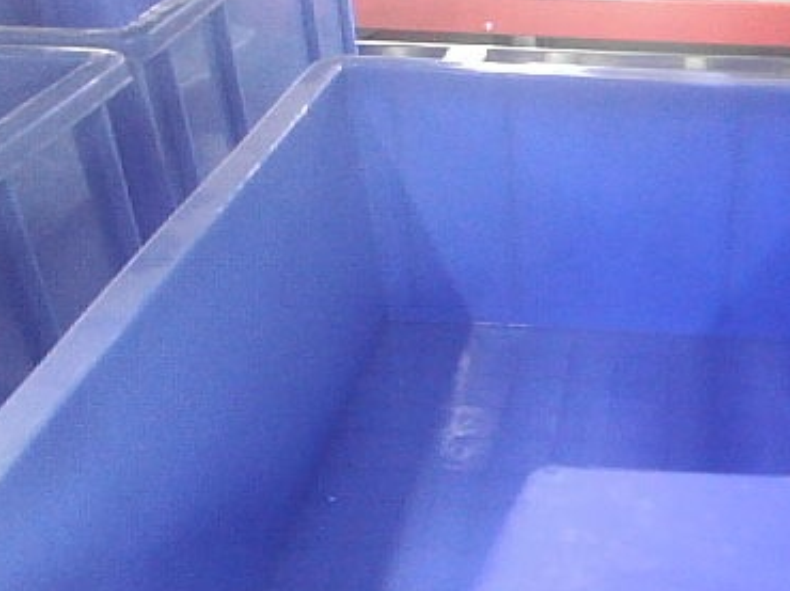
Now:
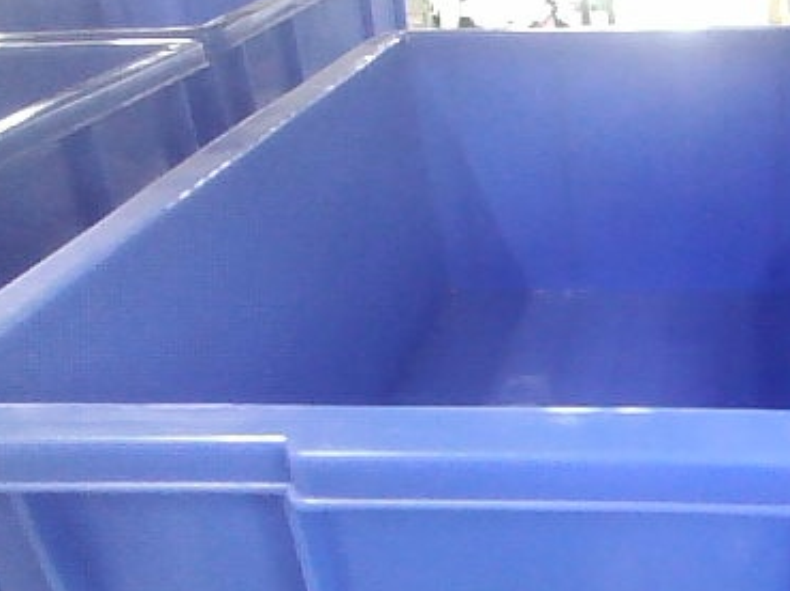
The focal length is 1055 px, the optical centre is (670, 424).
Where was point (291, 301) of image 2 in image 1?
[226, 404]
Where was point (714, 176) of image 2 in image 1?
[665, 221]
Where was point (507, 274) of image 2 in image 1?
[449, 306]
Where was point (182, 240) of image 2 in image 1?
[112, 390]
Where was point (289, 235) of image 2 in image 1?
[224, 336]
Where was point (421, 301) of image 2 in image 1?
[361, 344]
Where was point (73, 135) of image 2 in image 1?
out of view
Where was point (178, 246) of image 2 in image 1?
[108, 399]
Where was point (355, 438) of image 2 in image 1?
out of view
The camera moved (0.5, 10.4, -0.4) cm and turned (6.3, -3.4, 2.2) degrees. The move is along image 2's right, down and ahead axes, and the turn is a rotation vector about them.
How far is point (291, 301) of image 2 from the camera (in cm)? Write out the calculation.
Match in image 1: (226, 404)
Lens distortion: small
Corrected for the turn = (226, 404) rotated by (-6.3, 3.4, -2.2) degrees = (298, 535)
Shift in y = 535 - 301 = 234 px
Pixels from centre = 535 - 424 = 111 px
Depth = (focal length * move down - pixels from centre * move ahead) / shift = (1055 * 10.4 - 111 * (-0.4)) / 234 = (10972 - (-44.4)) / 234 = 11016.4 / 234 = 47.1 cm
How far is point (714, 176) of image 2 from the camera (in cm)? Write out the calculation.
Match in image 1: (665, 221)
Lens distortion: small
Corrected for the turn = (665, 221) rotated by (-6.3, 3.4, -2.2) degrees = (722, 338)
Shift in y = 338 - 176 = 162 px
Pixels from centre = 338 - 424 = -86 px
Depth = (focal length * move down - pixels from centre * move ahead) / shift = (1055 * 10.4 - (-86) * (-0.4)) / 162 = (10972 - 34.4) / 162 = 10937.6 / 162 = 67.5 cm
